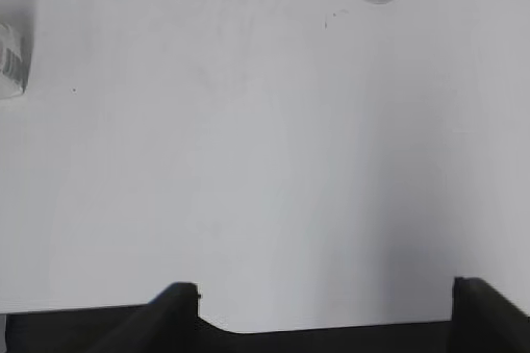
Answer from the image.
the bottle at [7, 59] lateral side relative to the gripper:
left
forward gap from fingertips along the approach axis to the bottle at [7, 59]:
29.6 cm
